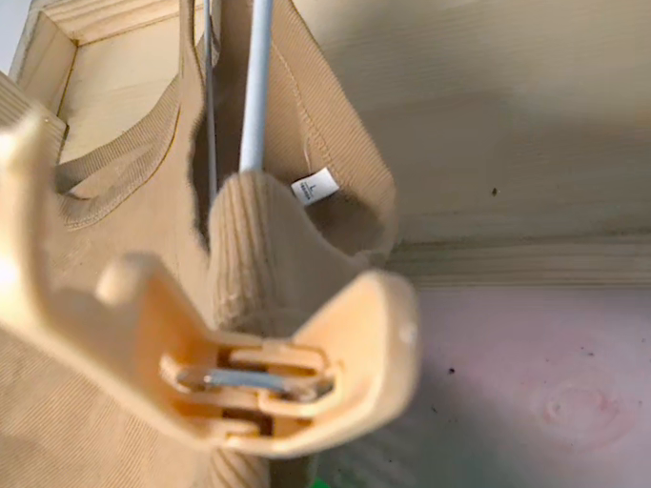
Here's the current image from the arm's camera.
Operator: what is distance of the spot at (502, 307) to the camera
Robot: 332 mm.
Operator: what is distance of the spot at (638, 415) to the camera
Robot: 292 mm.
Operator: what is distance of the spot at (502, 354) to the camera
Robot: 322 mm.
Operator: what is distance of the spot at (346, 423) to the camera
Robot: 79 mm.
